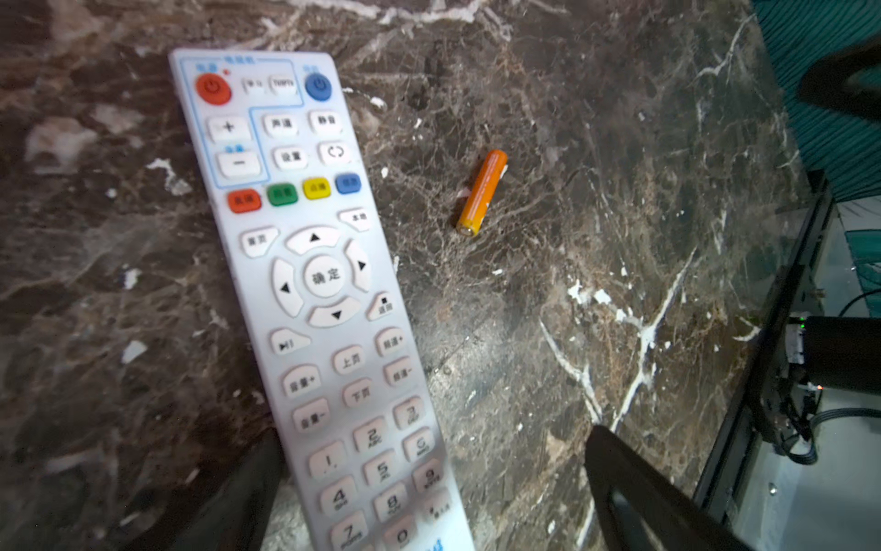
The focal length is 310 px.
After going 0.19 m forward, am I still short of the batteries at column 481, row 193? no
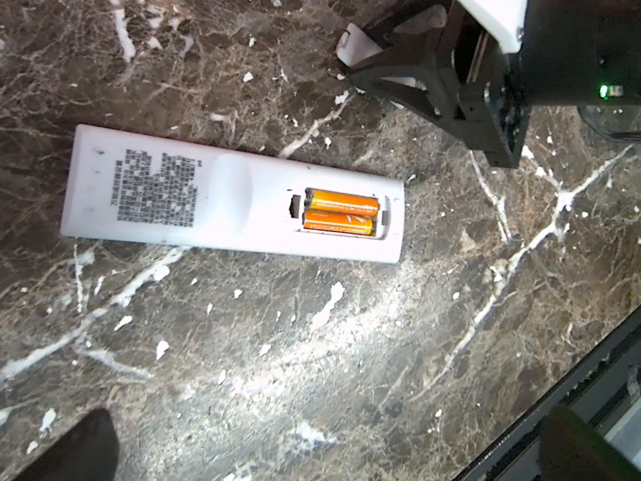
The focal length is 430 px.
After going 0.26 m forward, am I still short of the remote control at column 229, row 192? no
